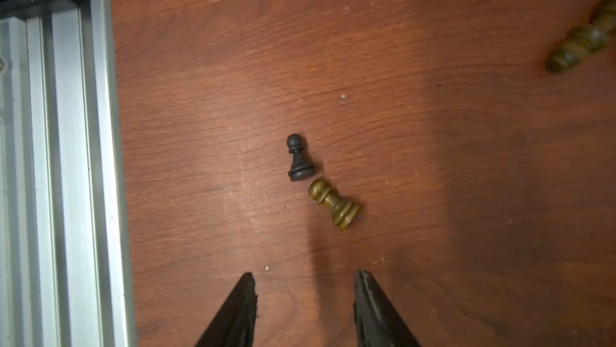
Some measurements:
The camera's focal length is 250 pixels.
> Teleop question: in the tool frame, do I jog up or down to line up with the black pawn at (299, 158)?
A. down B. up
B.
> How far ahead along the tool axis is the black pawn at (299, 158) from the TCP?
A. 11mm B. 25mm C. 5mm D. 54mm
D.
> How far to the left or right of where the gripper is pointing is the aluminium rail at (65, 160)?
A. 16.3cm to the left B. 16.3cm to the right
A.
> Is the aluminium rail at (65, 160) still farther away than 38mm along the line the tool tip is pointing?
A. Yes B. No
A.
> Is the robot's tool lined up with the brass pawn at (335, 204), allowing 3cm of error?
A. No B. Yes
B.
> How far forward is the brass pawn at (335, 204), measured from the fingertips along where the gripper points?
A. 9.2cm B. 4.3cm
B.
